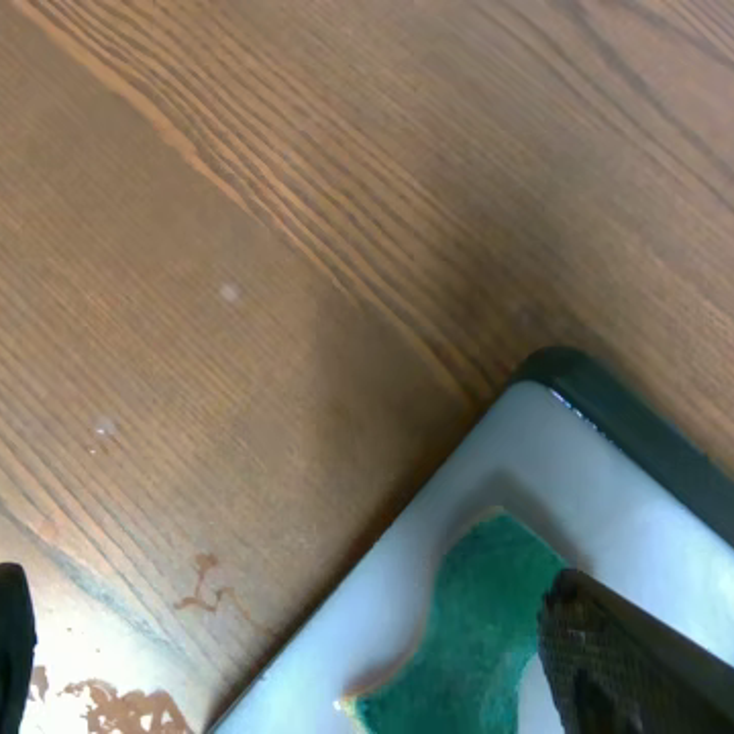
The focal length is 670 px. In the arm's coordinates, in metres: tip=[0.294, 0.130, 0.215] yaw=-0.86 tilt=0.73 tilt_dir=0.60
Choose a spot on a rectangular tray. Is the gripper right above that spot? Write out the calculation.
Rectangular tray: pixel (692, 490)
Spot straight below the gripper: (240, 565)
Offset right in the picture ≈ 0.218 m
Offset up in the picture ≈ 0.035 m
Picture right, in the arm's axes = (cos(yaw), sin(yaw)) = (cos(-0.86), sin(-0.86)) = (0.652, -0.758)
Picture up, in the arm's axes = (-sin(yaw), cos(yaw)) = (0.758, 0.652)
Move = offset right · picture right + offset up · picture up = 0.218 · (0.652, -0.758) + 0.035 · (0.758, 0.652) = (0.169, -0.142) m
New position = tip + move = (0.294, 0.130) + (0.169, -0.142) = (0.463, -0.012) m
Length of the move = √(0.169² + (-0.142)²) = 0.221 m
Lined up (within 0.02 m)? 0.221 ≥ 0.02, so no
